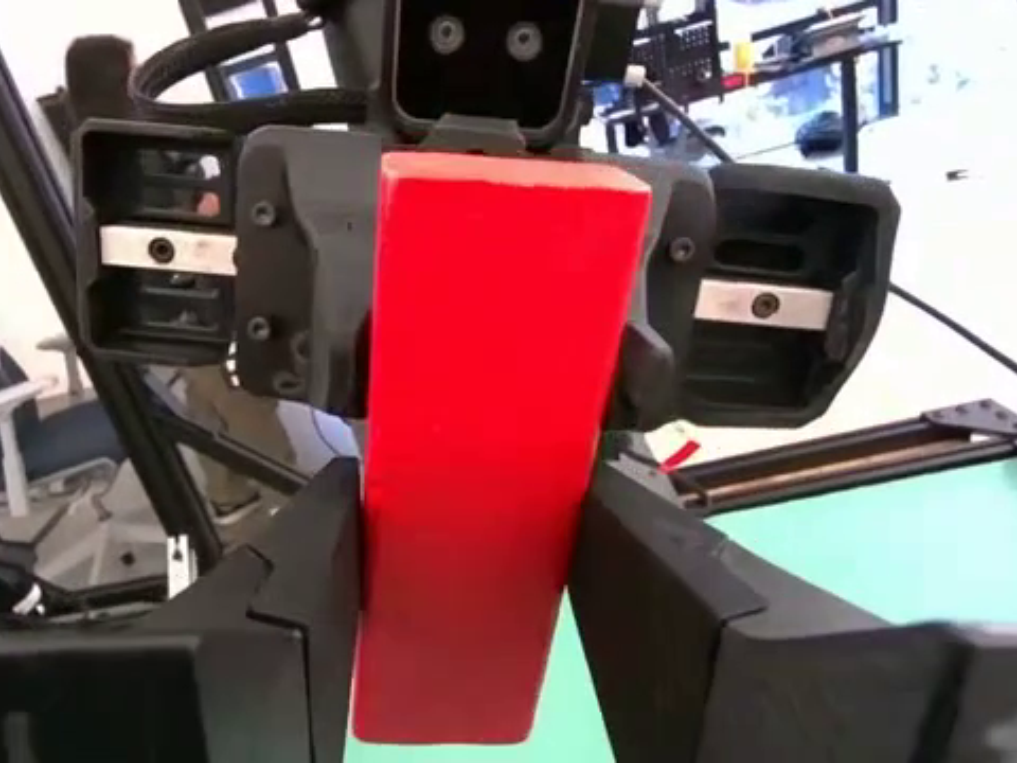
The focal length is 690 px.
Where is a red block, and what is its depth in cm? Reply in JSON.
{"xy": [507, 232], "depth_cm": 7.1}
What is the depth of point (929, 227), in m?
3.476
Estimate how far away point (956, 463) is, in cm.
59.1
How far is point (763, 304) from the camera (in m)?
0.161
